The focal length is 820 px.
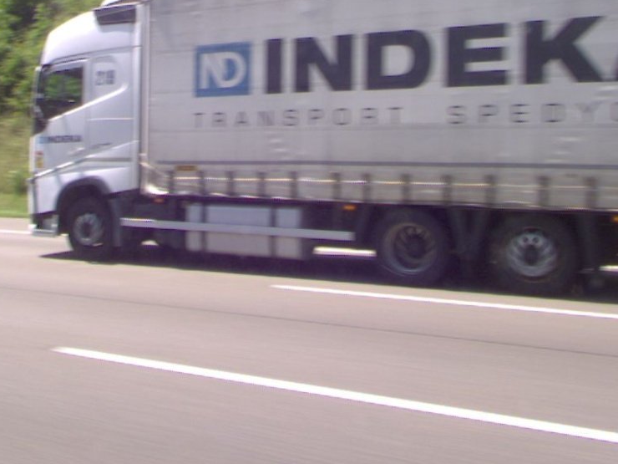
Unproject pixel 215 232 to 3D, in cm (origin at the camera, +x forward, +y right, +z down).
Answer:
(1103, -128, 1)

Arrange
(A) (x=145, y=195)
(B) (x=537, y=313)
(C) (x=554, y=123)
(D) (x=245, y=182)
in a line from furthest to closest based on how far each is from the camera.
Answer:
(A) (x=145, y=195) > (D) (x=245, y=182) > (C) (x=554, y=123) > (B) (x=537, y=313)

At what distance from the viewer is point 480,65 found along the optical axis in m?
9.27

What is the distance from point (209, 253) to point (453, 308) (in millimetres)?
5426

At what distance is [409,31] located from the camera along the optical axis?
31.3ft

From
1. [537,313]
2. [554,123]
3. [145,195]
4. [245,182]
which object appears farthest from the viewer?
[145,195]

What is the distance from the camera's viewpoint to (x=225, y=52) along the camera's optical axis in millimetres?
10649

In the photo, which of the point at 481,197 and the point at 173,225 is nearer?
the point at 481,197

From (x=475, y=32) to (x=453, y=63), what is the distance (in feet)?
1.33

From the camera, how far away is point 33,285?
9.58m

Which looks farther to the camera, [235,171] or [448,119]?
[235,171]

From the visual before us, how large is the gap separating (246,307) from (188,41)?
13.7 ft

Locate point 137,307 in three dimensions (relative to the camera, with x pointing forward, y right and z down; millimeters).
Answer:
(8346, -1760, 738)

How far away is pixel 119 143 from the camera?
37.9 feet

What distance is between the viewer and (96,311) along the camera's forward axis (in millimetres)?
8052

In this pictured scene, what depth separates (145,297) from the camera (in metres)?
8.90

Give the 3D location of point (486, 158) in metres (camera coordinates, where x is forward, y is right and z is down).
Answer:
(9.30, 1.94, -0.79)

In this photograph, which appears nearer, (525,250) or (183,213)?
(525,250)

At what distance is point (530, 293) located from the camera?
379 inches

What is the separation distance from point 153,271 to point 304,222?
2.18m

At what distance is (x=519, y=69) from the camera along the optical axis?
9056mm

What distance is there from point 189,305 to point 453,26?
4212 mm

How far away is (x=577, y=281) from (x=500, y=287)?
1.06 meters
